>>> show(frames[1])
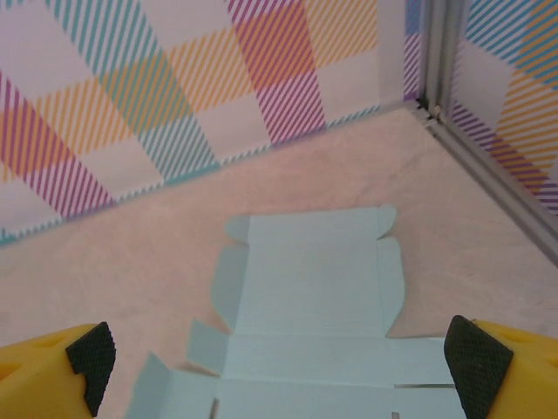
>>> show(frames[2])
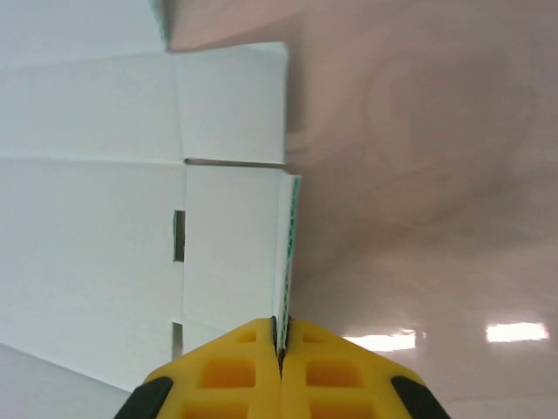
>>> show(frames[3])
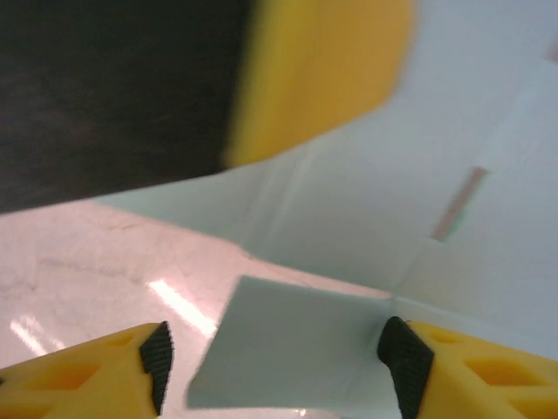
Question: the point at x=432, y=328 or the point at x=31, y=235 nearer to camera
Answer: point at x=432, y=328

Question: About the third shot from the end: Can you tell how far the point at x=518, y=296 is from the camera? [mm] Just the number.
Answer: 291

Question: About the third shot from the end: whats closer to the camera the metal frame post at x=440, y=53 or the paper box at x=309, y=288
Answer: paper box

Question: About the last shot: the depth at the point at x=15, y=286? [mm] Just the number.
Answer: 222

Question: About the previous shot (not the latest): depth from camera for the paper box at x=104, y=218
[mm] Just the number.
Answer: 150

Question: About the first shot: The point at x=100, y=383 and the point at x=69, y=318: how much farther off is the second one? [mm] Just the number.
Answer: 307

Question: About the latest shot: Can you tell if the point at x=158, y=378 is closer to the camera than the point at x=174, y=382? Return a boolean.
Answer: true

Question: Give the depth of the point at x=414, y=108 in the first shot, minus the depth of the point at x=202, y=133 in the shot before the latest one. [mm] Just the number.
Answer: 379

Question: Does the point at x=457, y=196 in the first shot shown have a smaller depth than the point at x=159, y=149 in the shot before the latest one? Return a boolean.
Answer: false

